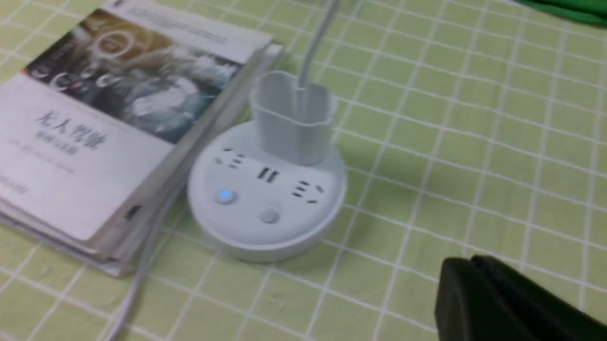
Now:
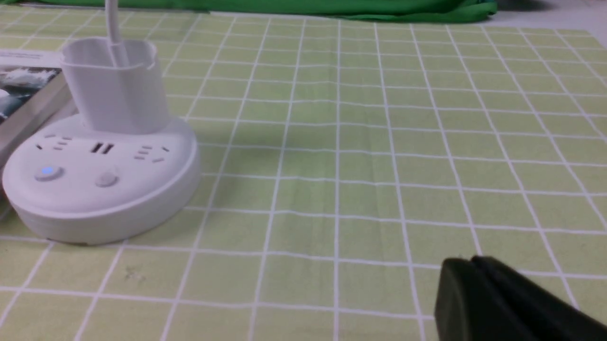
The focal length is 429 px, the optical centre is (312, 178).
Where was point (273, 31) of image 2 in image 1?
[445, 14]
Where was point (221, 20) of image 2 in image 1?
out of view
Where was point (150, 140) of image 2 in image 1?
[307, 174]
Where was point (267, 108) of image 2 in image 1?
[416, 133]
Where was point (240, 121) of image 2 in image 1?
[387, 146]
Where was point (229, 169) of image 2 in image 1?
[368, 205]
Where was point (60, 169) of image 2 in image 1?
[235, 195]
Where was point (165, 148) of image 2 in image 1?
[319, 188]
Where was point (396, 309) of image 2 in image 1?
out of view
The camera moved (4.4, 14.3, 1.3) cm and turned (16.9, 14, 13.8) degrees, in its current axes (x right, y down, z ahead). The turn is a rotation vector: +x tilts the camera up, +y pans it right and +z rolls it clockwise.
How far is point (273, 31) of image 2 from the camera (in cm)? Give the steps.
Same point in image 1: (445, 14)
Lens distortion: small
With the camera's turn undone = (445, 14) rotated by (-16.9, -14, -13.8) degrees = (308, 138)
Disparity in y = 138 − 31 = 107 px
Pixels from centre = 138 − 178 = -40 px
Depth = (focal length × move down − pixels from centre × move ahead) / disparity = (429 × 14.3 − (-40) × 1.3) / 107 = (6134.7 − (-52)) / 107 = 6186.7 / 107 = 57.8 cm
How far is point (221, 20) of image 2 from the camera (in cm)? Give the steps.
Same point in image 1: out of view, so can't triangulate
Depth by eye ≈ 60.0 cm
